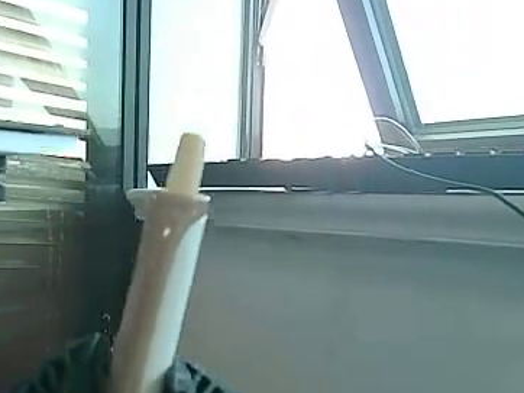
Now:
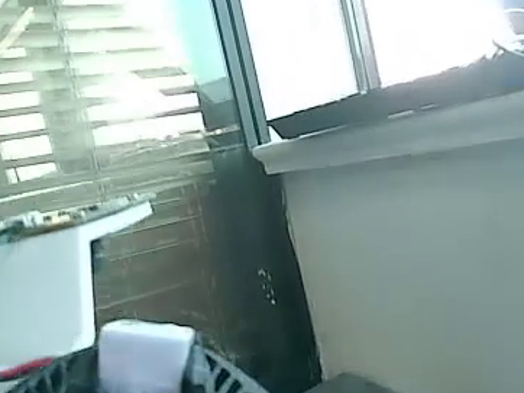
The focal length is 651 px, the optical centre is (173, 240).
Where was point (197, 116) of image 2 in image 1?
[81, 144]
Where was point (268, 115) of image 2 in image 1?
[150, 160]
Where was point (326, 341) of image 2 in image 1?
out of view
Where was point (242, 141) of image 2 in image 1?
[119, 181]
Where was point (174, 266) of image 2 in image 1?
[20, 287]
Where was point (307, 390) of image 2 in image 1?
out of view
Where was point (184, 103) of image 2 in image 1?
[71, 126]
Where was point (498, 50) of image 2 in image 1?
[368, 151]
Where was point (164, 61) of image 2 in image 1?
[60, 79]
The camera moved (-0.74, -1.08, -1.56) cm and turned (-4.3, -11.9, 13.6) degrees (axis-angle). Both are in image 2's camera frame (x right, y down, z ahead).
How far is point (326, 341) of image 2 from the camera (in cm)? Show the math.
Match in image 1: out of view, so can't triangulate
Estimated depth ≈ 71.7 cm
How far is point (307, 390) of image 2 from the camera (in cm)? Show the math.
Match in image 1: out of view, so can't triangulate
Estimated depth ≈ 71.0 cm
